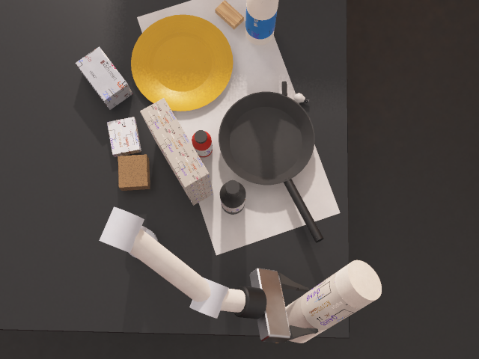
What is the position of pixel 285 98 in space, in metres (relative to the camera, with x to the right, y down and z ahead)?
(0.116, -0.205, 1.539)

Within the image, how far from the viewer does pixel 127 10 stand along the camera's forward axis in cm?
162.4

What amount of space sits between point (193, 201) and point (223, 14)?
1.666 ft

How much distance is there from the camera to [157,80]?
1.583 m

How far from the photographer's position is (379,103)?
237.2 centimetres

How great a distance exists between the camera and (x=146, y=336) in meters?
2.204

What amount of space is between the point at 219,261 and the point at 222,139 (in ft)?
0.995

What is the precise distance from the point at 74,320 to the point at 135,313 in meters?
0.147

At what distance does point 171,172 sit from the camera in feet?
5.067

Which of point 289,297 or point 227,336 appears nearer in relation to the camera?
point 289,297

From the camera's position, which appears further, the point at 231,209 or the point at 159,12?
the point at 159,12

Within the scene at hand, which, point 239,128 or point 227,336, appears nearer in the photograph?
point 239,128

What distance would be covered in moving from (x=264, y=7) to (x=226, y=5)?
0.739ft

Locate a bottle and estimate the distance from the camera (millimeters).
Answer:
(233, 197), 1342 millimeters

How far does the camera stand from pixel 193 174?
1.273 meters

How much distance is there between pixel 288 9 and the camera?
5.342 feet

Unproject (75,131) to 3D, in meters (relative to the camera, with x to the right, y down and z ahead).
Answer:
(-0.419, -0.124, 1.562)

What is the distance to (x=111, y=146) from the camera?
1.526 metres
